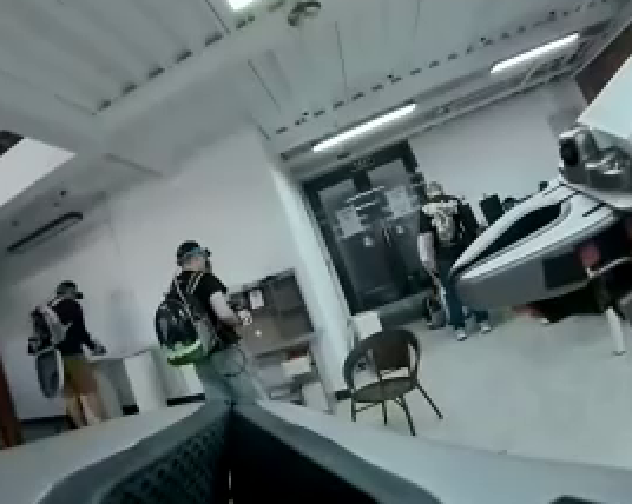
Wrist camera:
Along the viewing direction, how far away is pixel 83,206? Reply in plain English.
Pixel 83,206 lies at roughly 11.3 feet from the camera.
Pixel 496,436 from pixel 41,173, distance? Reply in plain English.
The straight-line distance between pixel 496,436 and pixel 41,173 is 11.9 feet.
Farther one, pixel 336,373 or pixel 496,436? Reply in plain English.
In this photo, of pixel 336,373 and pixel 496,436, the more distant one is pixel 336,373.
